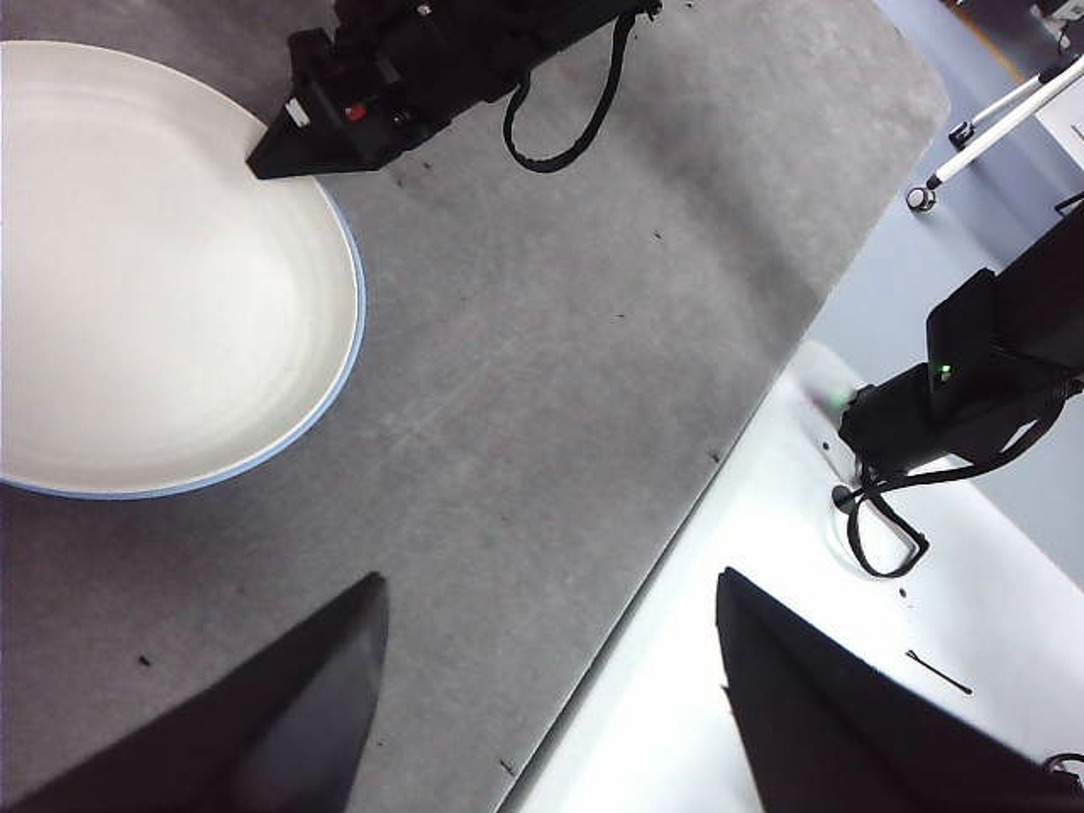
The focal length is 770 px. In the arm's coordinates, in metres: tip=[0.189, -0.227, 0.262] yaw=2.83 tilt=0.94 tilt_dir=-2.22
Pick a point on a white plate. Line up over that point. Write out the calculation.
White plate: at (153, 290)
Going straight down, the gripper lands at: (319, 747)
Gap right in the image ≈ -0.099 m
Gap up in the image ≈ 0.169 m
Image right, in the arm's axes = (cos(yaw), sin(yaw)) = (cos(2.83), sin(2.83)) = (-0.952, 0.307)
Image up, in the arm's axes = (-sin(yaw), cos(yaw)) = (-0.307, -0.952)
Move = gap right × image right + gap up × image up = -0.099 × (-0.952, 0.307) + 0.169 × (-0.307, -0.952) = (0.042, -0.191) m
Target = tip + move = (0.189, -0.227) + (0.042, -0.191) = (0.231, -0.418) m
Length of the move = √(0.042² + (-0.191)²) = 0.196 m
Lined up already (within 0.02 m)? 0.196 ≥ 0.02, so no
